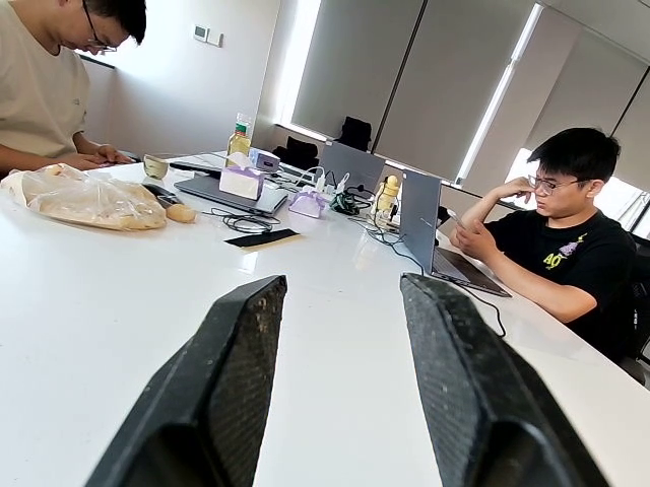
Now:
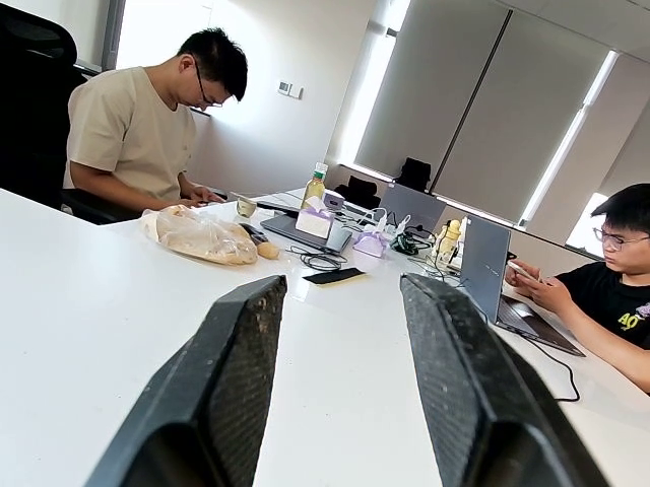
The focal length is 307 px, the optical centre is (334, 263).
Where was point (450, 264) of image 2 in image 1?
[390, 222]
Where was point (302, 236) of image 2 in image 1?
[226, 198]
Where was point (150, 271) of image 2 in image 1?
[13, 243]
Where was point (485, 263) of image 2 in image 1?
[420, 215]
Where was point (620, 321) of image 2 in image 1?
[545, 261]
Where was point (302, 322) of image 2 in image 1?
[219, 288]
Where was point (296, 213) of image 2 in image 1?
[218, 173]
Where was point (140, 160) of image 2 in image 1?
[17, 117]
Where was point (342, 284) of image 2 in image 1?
[273, 246]
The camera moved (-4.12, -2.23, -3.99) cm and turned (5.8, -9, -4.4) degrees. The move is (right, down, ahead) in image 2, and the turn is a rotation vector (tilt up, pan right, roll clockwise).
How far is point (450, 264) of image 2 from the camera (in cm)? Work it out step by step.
Same point in image 1: (390, 222)
Lens distortion: small
Corrected for the turn = (390, 222) rotated by (-5.8, 9, 4.4) degrees = (443, 259)
Shift in x = 443 − 450 = -7 px, too small to triangulate
Depth by eye ≈ 111.5 cm
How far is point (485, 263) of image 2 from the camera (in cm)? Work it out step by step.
Same point in image 1: (420, 215)
Lens distortion: small
Corrected for the turn = (420, 215) rotated by (-5.8, 9, 4.4) degrees = (476, 254)
Shift in x = 476 − 485 = -9 px, too small to triangulate
Depth by eye ≈ 81.1 cm
